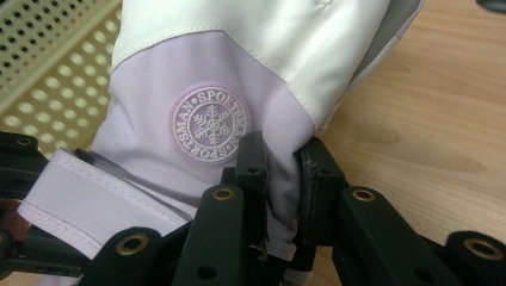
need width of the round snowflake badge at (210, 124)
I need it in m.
0.023
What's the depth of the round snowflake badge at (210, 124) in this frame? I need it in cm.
8.7
